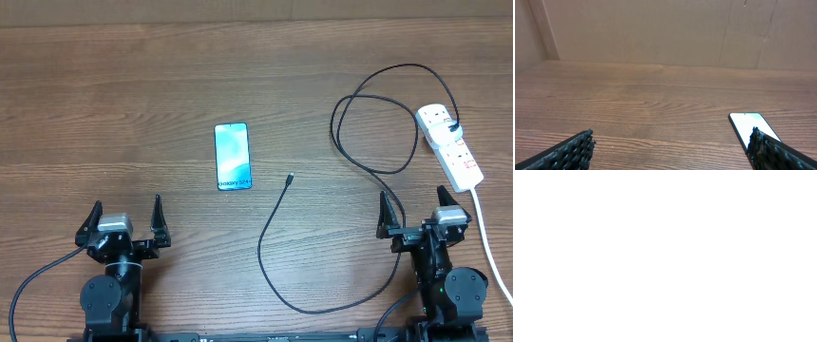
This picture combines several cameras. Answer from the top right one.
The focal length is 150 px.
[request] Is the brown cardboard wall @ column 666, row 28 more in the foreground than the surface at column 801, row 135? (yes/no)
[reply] No.
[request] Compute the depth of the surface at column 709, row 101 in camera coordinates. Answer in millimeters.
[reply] 410 millimeters.
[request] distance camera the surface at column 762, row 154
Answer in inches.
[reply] 3.1 inches.
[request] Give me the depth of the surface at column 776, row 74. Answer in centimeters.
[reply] 55.2 centimeters.
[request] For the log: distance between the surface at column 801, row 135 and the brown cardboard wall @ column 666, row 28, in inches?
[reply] 18.9 inches.
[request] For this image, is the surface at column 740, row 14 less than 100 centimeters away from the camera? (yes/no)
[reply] Yes.
